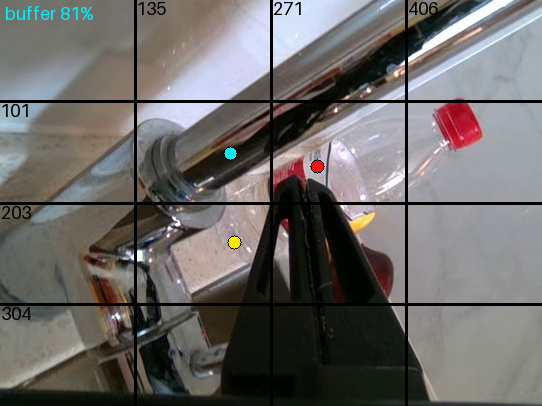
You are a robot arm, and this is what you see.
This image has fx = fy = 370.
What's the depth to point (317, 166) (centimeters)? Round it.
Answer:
27
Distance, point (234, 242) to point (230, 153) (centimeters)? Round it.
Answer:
20
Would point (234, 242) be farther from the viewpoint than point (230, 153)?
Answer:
Yes
